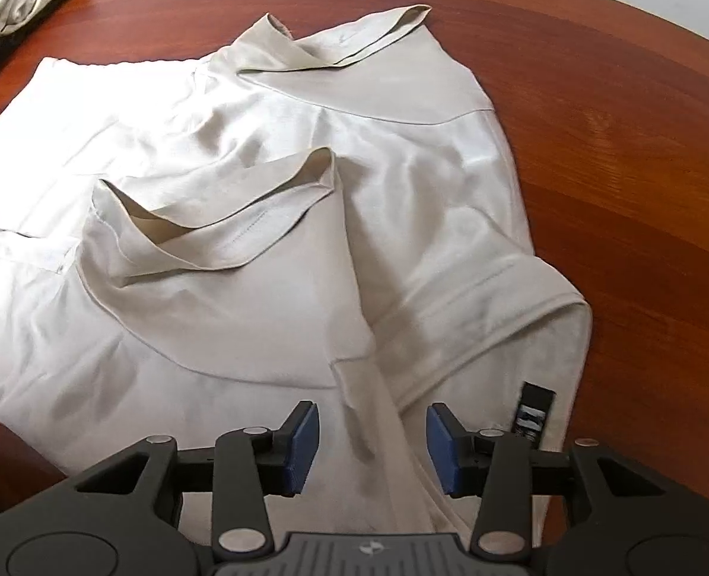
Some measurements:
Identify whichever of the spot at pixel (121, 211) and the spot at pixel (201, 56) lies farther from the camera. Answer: the spot at pixel (201, 56)
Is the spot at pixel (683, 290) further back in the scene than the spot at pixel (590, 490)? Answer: yes
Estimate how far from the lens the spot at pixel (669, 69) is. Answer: about 0.298 m
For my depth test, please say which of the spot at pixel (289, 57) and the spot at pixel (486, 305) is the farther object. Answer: the spot at pixel (289, 57)
